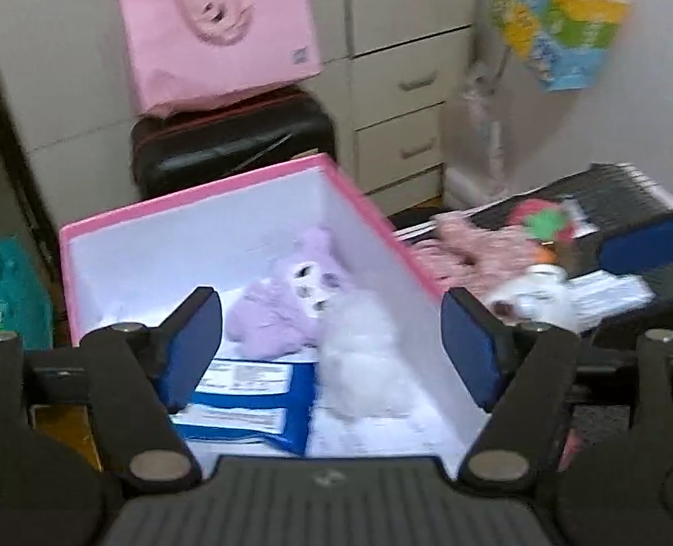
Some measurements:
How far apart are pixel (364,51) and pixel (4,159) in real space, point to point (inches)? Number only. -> 34.8
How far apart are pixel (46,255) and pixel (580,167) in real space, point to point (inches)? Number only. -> 48.6
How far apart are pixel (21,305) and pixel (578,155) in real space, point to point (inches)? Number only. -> 45.2
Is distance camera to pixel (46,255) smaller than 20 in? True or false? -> false
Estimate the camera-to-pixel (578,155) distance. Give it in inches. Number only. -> 44.5
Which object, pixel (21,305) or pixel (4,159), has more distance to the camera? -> pixel (4,159)
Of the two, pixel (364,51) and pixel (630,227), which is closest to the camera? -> pixel (630,227)
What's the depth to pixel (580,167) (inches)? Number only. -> 45.0
